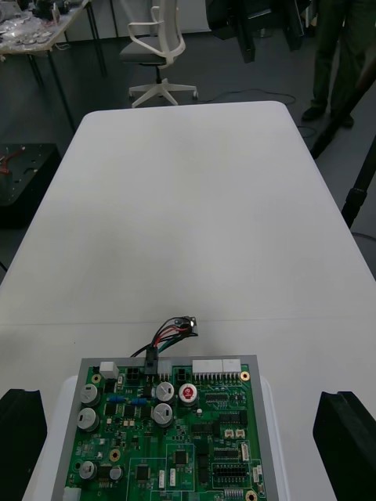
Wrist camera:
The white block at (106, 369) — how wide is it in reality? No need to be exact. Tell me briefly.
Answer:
Somewhere near 20 mm.
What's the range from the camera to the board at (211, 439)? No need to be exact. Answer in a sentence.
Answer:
Its depth is about 280 mm.
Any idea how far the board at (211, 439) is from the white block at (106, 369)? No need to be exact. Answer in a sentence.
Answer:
That's roughly 121 mm.
